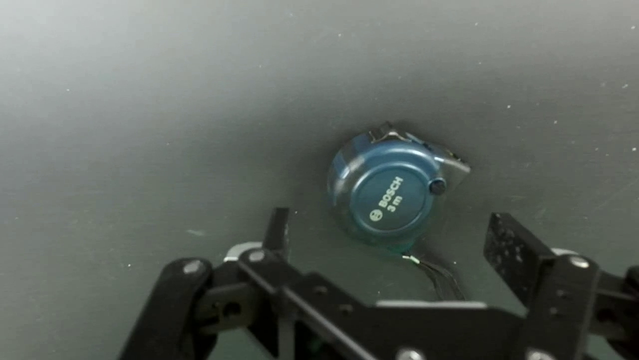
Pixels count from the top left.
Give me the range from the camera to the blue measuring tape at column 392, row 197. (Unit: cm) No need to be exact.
19 centimetres

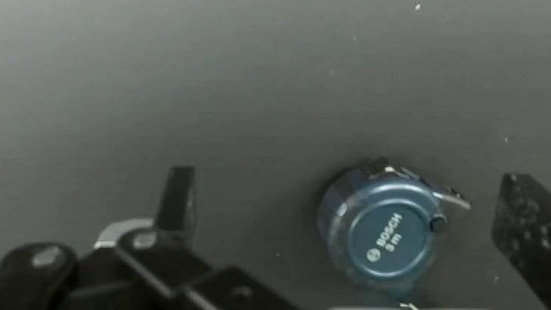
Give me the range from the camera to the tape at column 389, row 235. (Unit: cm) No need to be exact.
27 centimetres

